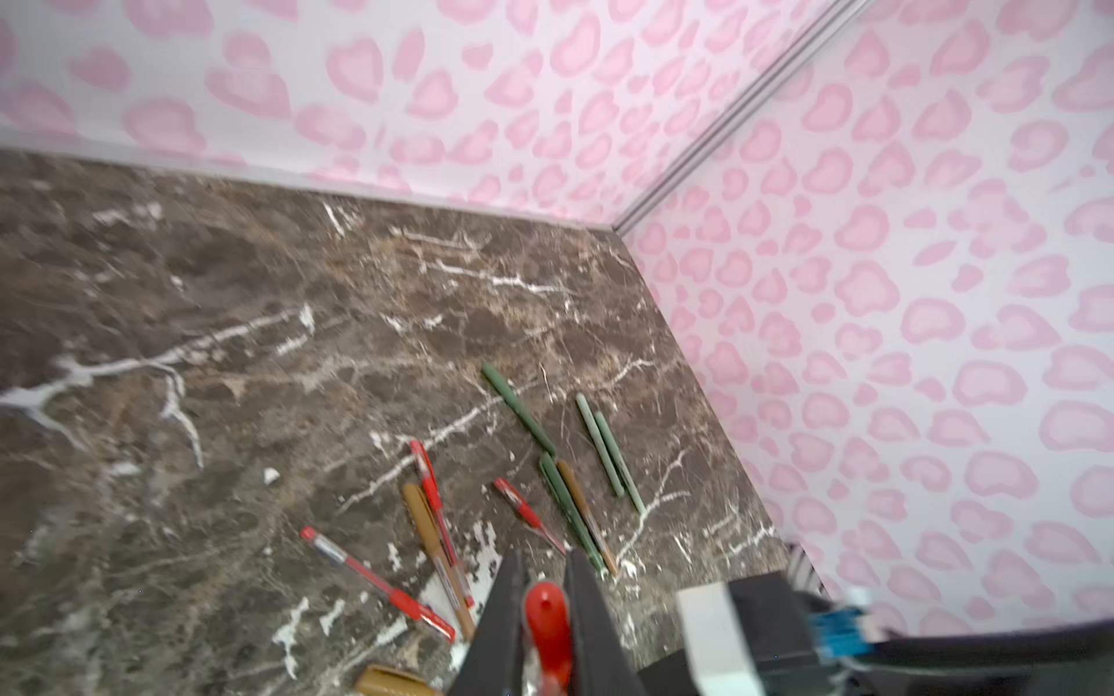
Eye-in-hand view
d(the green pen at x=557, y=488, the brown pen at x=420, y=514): 0.17 m
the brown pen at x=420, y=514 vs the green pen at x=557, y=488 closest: the brown pen
